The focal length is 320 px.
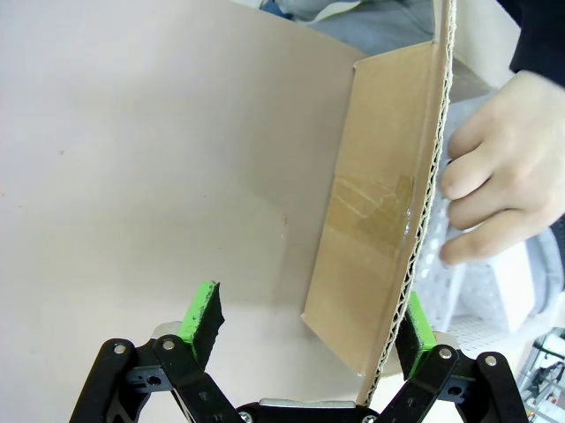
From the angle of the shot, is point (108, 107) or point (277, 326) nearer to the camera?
point (108, 107)

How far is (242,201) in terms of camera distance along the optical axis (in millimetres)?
258

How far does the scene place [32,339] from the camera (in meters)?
0.192

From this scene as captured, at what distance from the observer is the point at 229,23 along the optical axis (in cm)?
22.9

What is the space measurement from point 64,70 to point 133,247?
153 mm

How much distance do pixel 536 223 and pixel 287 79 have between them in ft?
0.737

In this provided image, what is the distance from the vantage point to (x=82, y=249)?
0.208 m

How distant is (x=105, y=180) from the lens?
20.9 centimetres

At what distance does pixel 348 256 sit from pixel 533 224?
0.463 ft

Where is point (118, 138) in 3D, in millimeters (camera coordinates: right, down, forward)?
(-127, -67, 209)

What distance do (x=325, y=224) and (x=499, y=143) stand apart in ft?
0.563

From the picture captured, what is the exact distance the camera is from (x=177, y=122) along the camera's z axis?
226 millimetres

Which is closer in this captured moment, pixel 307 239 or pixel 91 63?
pixel 91 63

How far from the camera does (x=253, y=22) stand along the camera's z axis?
0.781 ft

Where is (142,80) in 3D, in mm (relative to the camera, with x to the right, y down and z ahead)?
(-112, -113, 209)

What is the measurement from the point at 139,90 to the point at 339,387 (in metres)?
0.359

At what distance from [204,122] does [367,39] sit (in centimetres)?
19.9

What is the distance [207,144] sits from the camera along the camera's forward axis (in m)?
0.239

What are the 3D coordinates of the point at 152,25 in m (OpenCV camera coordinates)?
(-0.110, -0.164, 0.204)

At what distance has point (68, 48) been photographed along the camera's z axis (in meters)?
0.177
